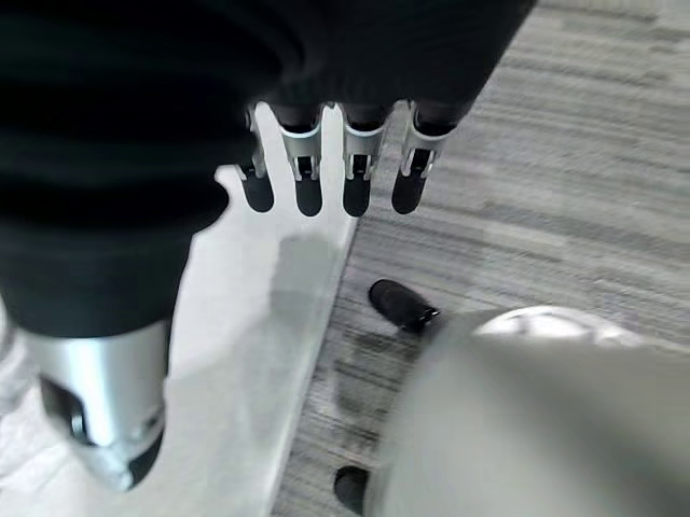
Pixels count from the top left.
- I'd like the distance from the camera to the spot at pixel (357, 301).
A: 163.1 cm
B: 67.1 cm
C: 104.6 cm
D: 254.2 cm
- B
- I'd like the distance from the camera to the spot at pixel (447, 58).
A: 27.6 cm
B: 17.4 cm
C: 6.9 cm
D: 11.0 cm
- C
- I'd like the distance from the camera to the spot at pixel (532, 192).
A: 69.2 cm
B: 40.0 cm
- A
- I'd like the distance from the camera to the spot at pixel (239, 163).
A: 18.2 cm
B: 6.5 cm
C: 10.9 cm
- B
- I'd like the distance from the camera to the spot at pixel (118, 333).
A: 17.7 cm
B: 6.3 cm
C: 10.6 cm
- B
